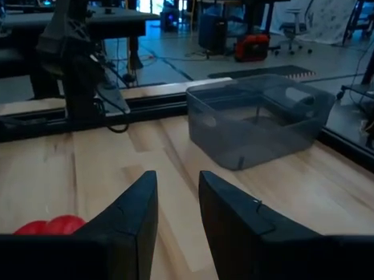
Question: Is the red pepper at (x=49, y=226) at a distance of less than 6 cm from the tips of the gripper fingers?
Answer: no

